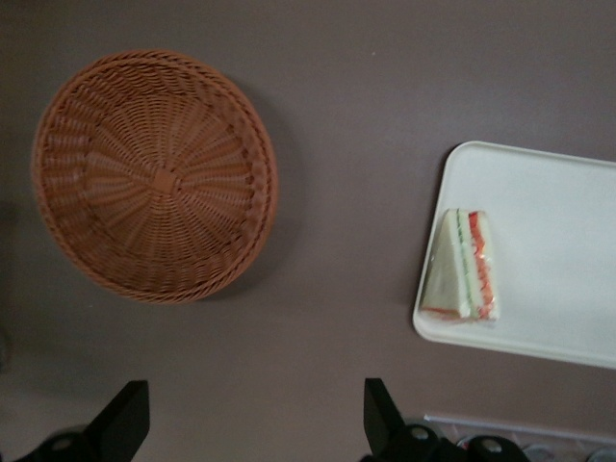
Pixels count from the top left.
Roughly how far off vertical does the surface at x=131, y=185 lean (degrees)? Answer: 86
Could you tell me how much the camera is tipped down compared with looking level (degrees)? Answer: 80
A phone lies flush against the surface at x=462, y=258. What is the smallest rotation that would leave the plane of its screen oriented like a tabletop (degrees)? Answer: 48
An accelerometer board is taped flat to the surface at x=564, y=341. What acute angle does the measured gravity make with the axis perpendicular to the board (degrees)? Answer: 1
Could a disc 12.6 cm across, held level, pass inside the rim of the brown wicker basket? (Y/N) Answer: Y.
